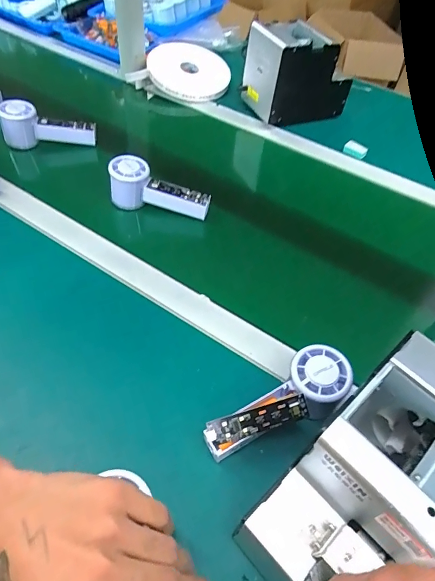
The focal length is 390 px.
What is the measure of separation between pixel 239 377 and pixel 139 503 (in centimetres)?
18.4

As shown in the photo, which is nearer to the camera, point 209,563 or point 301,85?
point 209,563

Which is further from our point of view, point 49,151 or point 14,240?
point 49,151

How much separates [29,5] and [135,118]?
1.831ft

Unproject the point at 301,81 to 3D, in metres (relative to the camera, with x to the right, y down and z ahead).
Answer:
(0.162, -0.404, 0.754)

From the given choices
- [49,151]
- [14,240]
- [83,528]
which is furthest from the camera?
[49,151]

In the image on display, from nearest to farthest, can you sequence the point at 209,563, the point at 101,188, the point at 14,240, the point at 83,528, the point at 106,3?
the point at 83,528 → the point at 209,563 → the point at 14,240 → the point at 101,188 → the point at 106,3

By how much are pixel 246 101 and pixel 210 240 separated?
403mm

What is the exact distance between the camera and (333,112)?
833 mm

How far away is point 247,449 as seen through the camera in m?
0.373

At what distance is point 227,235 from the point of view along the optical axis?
0.615 m

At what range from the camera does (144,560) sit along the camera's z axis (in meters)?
0.243

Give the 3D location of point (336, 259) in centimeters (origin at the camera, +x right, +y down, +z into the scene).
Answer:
(17.5, -4.6, 57.4)

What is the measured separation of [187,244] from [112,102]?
0.512m

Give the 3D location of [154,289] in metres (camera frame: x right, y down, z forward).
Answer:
(-0.080, -0.001, 0.494)

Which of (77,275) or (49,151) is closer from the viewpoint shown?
(77,275)

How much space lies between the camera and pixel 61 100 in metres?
1.036

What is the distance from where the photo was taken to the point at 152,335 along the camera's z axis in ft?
1.478

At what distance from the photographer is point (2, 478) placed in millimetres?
255

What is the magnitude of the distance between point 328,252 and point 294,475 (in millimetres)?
363

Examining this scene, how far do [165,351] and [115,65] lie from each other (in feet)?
2.622

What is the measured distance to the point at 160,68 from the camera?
2.844ft

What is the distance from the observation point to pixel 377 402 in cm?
32.7
